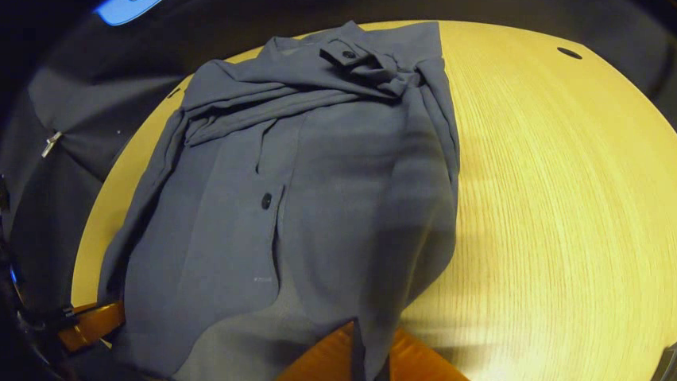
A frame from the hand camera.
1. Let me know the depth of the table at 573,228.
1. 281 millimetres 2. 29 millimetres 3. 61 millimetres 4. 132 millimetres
4.
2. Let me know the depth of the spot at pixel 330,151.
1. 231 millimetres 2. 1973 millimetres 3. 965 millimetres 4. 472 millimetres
1.
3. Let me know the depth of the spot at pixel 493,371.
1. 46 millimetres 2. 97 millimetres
2.
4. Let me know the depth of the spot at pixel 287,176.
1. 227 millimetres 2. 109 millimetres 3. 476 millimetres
1.
